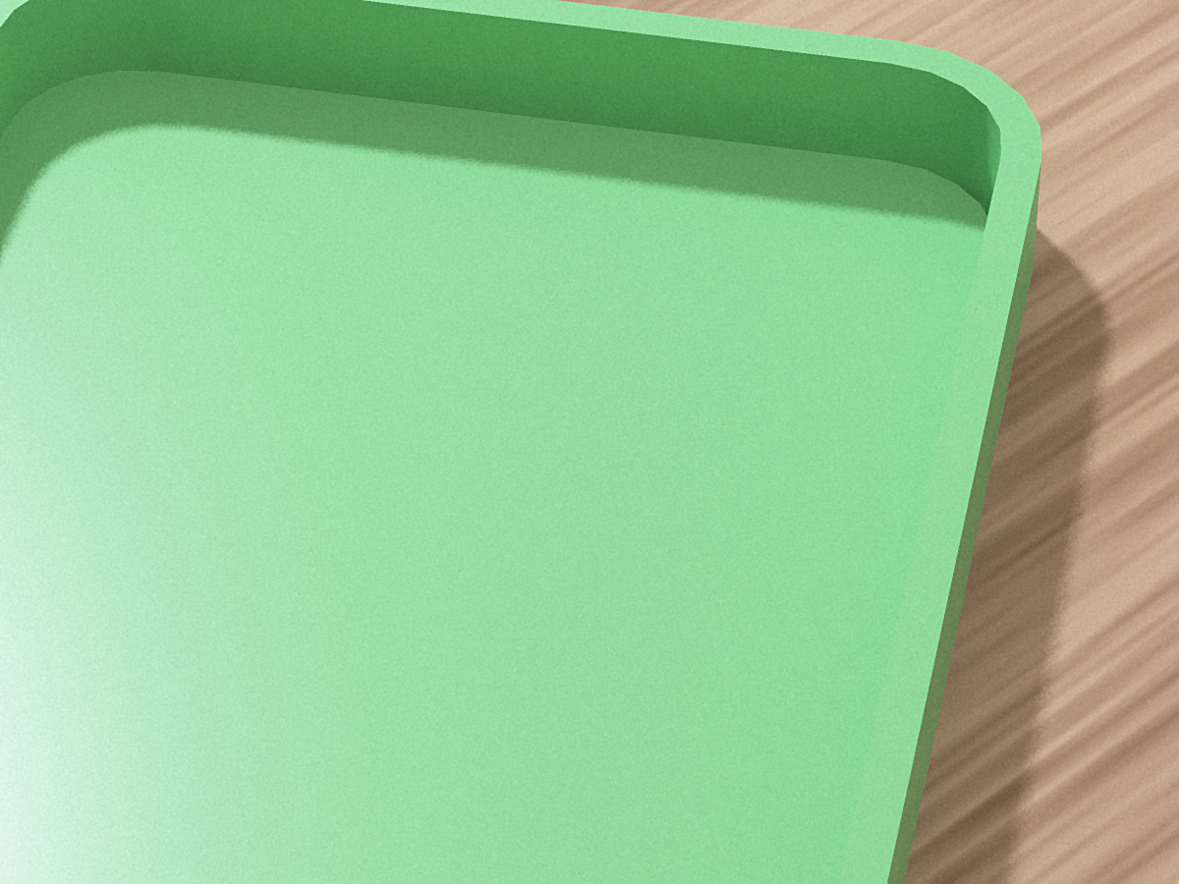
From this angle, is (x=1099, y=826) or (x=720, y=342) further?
(x=720, y=342)

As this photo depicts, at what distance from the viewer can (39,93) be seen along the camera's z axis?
1.00m

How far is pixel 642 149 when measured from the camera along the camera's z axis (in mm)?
991

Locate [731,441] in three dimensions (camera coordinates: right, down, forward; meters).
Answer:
(0.027, 0.000, 0.921)

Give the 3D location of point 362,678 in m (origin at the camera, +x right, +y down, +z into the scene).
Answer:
(-0.041, 0.042, 0.872)

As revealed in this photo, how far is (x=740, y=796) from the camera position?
33.43 inches

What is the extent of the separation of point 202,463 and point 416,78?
120 mm

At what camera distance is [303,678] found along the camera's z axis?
0.87 m

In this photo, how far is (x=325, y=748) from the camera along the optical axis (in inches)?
33.77

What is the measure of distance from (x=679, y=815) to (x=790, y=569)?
0.07m

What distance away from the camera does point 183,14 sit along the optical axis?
3.280 feet

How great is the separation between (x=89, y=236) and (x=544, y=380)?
0.331ft

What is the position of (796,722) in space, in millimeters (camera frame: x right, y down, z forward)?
(37, 50, 863)

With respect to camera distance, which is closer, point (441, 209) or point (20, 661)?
point (20, 661)

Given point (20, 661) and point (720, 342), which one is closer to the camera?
point (20, 661)

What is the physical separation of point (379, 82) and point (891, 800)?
0.25 m

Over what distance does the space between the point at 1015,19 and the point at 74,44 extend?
198 millimetres

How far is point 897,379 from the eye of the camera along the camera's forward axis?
36.83 inches

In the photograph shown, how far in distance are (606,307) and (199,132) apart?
0.10 metres

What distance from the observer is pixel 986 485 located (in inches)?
36.03

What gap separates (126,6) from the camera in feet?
3.28
